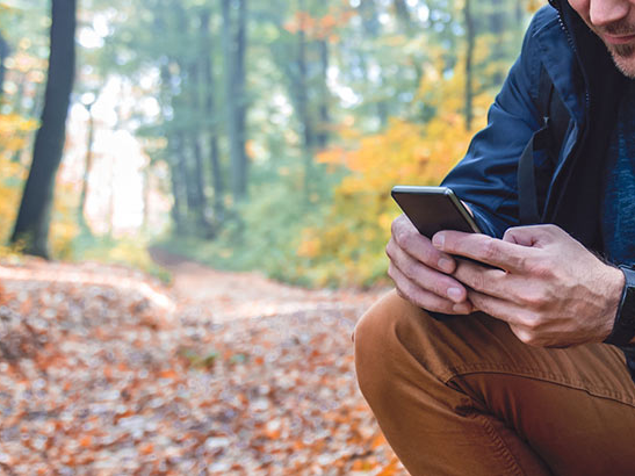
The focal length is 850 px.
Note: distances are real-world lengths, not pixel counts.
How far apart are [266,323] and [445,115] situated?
4.42 meters

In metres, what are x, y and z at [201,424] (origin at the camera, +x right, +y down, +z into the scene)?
(-0.68, 1.11, 5.19)

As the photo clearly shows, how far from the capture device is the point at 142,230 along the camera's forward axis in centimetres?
4539

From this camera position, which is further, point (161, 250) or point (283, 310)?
point (161, 250)

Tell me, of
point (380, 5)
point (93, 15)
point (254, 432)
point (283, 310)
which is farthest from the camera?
point (93, 15)

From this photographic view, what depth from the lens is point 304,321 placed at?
8.47 metres

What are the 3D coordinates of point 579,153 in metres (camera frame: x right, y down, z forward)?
(0.61, -0.19, 1.91)

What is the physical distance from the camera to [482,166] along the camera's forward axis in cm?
209

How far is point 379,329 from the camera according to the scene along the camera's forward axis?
1964 millimetres

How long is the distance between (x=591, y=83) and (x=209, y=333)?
6718 millimetres

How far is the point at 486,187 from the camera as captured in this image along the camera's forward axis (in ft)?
6.75

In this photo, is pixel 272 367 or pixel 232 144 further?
pixel 232 144

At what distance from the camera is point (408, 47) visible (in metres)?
17.1

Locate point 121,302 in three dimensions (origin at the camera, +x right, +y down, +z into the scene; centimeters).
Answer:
(-210, 70, 961)

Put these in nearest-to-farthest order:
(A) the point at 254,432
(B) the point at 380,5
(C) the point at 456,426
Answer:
(C) the point at 456,426
(A) the point at 254,432
(B) the point at 380,5

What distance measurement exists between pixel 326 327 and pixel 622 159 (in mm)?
5983

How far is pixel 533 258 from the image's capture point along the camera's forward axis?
144 centimetres

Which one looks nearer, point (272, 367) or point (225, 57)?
point (272, 367)

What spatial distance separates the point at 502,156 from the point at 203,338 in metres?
6.18

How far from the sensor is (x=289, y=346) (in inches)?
281

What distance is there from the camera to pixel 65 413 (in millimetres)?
5672

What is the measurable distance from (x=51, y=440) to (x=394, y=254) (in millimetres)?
3881

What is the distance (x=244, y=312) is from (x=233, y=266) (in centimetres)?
1328
